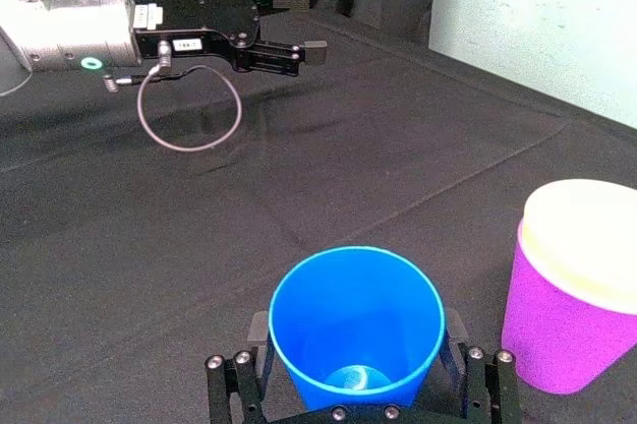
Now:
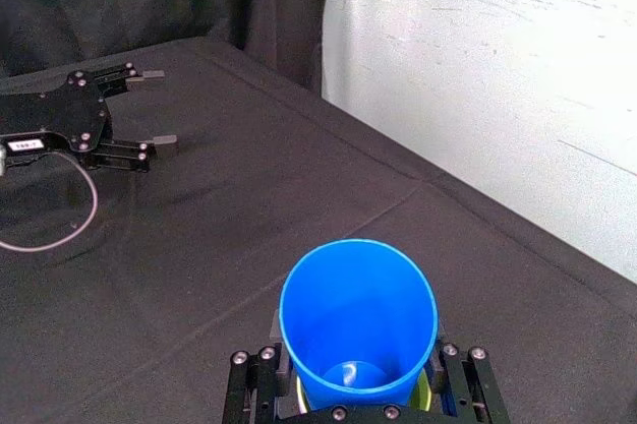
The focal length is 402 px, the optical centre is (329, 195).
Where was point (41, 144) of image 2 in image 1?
[200, 45]
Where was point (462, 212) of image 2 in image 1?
[624, 147]
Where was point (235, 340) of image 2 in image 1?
[387, 248]
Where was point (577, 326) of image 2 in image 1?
out of view
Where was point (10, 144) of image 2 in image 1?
[174, 43]
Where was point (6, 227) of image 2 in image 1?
[151, 145]
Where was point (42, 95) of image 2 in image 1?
[201, 1]
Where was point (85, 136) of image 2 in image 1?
[243, 35]
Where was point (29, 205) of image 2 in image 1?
[169, 130]
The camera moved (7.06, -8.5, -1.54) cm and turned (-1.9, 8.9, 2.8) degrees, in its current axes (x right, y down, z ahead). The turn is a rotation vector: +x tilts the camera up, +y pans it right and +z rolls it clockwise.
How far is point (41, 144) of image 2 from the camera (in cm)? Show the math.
Match in image 1: (200, 45)
Lens distortion: small
Without the rotation = (200, 45) rotated by (1.9, -8.9, -2.8) degrees = (116, 27)
Parallax in y = 27 - 144 = -117 px
Pixels from centre = 27 - 195 = -168 px
Depth = (focal length * move down - pixels from centre * move ahead) / parallax = (402 * (-8.5) - (-168) * (-1.54)) / (-117) = (-3417 - 258.72) / (-117) = -3675.72 / (-117) = 31.4 cm
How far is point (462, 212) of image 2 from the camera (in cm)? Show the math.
Match in image 1: (624, 147)
Lens distortion: small
Without the rotation = (624, 147) rotated by (1.9, -8.9, -2.8) degrees = (536, 127)
Parallax in y = 127 - 212 = -85 px
Pixels from centre = 127 - 195 = -68 px
Depth = (focal length * move down - pixels from centre * move ahead) / parallax = (402 * (-8.5) - (-68) * (-1.54)) / (-85) = (-3417 - 104.72) / (-85) = -3521.72 / (-85) = 41.4 cm
